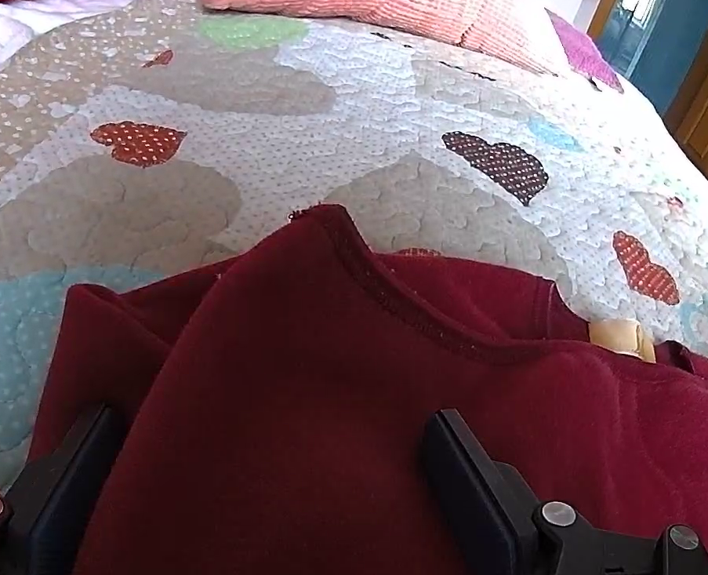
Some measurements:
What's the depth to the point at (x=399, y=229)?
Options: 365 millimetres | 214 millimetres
214 millimetres
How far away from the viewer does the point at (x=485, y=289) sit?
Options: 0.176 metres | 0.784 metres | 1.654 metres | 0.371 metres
0.176 metres
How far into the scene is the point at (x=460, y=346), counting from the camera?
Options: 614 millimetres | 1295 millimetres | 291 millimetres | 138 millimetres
138 millimetres
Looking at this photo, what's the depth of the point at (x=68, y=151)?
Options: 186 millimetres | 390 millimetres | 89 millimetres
186 millimetres
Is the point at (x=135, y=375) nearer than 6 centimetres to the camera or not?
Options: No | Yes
No
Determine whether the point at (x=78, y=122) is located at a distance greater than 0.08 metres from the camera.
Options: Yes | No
Yes
